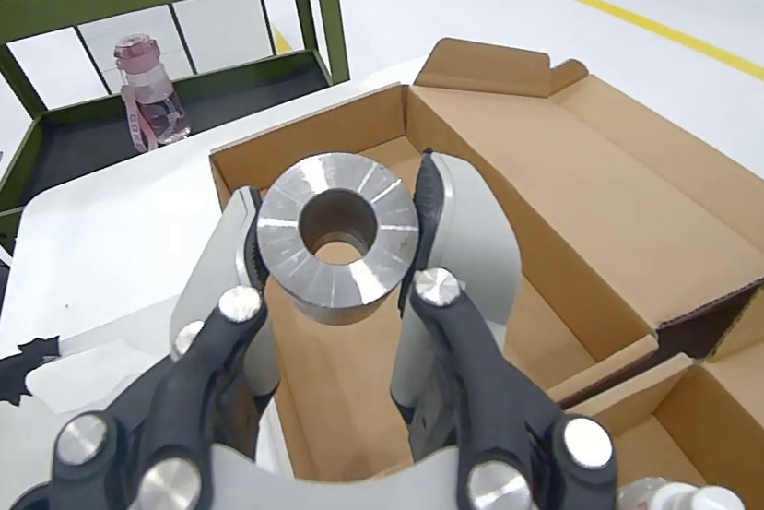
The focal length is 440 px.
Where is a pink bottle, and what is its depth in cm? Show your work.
Location: (158, 118)
Edges: (124, 98), (171, 82)
Size in the image = sqrt((171 - 124)**2 + (98 - 82)**2) = 50 px
Actual size ~ 9.2 cm
Distance = focal length * actual size / size in the image = 440 * 9.2 / 50 = 81.0 cm
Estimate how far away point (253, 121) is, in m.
0.570
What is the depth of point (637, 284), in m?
0.267
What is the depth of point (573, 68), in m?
0.530
